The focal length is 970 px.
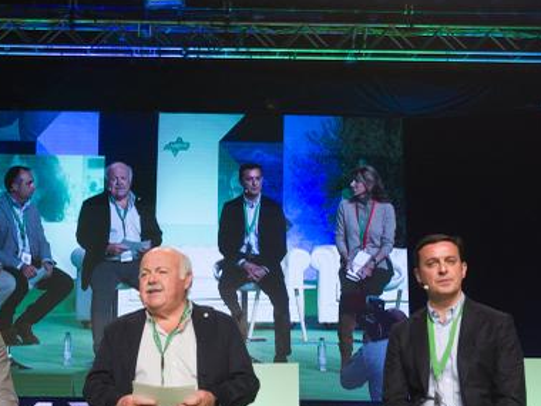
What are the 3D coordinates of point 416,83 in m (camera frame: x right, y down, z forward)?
(1.51, -1.23, 10.53)

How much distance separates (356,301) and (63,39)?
384 centimetres

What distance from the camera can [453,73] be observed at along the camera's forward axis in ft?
34.8

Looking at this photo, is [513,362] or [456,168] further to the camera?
[456,168]

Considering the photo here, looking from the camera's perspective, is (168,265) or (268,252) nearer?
(168,265)

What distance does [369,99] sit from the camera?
1040 cm

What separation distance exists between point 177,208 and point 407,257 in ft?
7.71

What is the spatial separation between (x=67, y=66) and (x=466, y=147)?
427 centimetres

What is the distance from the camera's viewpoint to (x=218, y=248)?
9585 millimetres

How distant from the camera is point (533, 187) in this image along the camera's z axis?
10489 mm

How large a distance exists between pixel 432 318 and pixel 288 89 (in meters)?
7.04

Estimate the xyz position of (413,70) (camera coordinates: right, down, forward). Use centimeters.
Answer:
(148, -137, 1056)

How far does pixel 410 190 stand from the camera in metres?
10.3

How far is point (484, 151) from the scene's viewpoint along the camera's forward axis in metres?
10.5

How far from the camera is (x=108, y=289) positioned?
30.8 feet

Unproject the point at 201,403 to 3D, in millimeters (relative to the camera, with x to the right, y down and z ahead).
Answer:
(-223, 651, 3085)

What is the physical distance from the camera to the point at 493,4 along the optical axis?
10.2 meters

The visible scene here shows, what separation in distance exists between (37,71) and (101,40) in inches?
41.5

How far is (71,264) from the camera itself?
9407 millimetres

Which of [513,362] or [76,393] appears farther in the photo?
[76,393]

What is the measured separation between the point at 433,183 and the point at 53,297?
4096 millimetres
